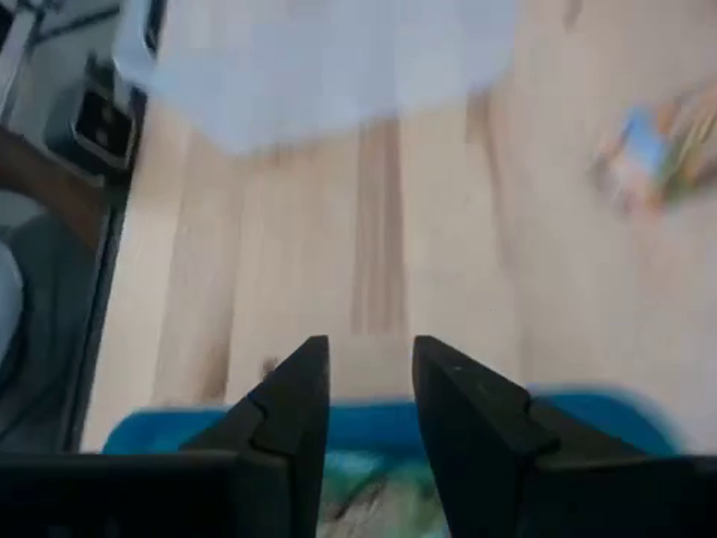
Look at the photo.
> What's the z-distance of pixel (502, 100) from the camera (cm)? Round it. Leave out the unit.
25
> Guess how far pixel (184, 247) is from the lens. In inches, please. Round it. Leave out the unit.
11
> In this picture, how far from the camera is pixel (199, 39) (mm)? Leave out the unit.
346
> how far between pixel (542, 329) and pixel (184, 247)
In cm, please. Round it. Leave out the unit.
20
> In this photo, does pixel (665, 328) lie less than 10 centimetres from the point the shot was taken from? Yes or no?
no
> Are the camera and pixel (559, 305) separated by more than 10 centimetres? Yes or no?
yes
